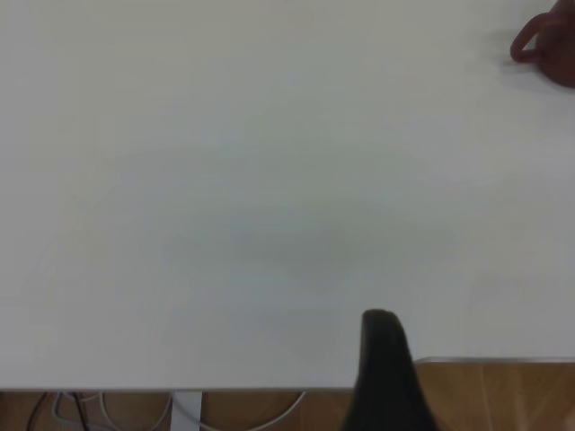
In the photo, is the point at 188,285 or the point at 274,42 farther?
the point at 274,42

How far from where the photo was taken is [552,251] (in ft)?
1.634

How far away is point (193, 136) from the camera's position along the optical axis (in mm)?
548

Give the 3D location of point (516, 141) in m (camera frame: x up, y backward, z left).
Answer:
(0.080, -0.547, -0.219)

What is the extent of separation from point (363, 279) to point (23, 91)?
39.5 cm

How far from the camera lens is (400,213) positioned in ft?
1.686

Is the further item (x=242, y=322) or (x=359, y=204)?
(x=359, y=204)

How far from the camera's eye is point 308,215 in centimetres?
51.3

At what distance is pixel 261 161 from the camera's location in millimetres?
537

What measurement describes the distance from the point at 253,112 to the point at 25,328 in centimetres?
28.9

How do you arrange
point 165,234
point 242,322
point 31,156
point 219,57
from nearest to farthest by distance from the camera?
point 242,322 < point 165,234 < point 31,156 < point 219,57

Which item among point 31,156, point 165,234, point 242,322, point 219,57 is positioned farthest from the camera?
point 219,57

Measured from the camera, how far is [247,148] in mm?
543

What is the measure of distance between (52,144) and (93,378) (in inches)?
9.29

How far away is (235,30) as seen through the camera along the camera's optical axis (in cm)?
60.7

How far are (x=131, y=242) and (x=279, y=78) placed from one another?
23.0cm

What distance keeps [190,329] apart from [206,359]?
0.098 feet

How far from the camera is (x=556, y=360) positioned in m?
0.458

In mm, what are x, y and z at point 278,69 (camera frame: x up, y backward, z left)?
(162, -585, 16)

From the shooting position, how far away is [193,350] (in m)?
0.460

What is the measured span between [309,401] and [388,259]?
865 mm

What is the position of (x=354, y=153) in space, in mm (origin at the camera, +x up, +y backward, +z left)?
(68, -541, -60)

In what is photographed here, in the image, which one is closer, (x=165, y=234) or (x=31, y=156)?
(x=165, y=234)
